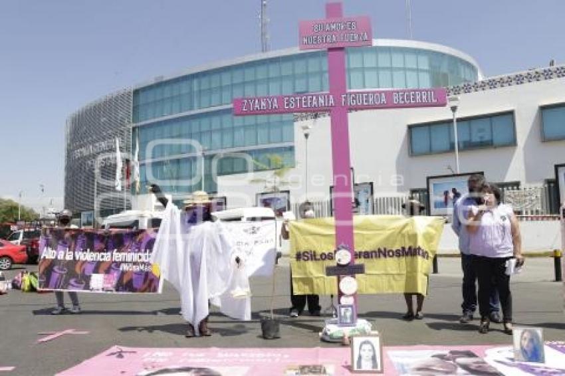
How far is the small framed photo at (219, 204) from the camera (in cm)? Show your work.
Opposite edges: (211, 202), (227, 202)
Actual size ≈ 24.9 cm
Size in pixels = 227 − 211 = 16 px
Focal length ≈ 540 px
Depth = focal length × actual size ÷ size in pixels = 540 × 24.9 ÷ 16 = 840.4 cm
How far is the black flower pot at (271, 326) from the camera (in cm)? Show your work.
Opposite edges: (270, 317), (270, 339)
Actual size ≈ 30.3 cm
Size in pixels = 339 − 317 = 22 px
Depth = focal length × actual size ÷ size in pixels = 540 × 30.3 ÷ 22 = 743.7 cm
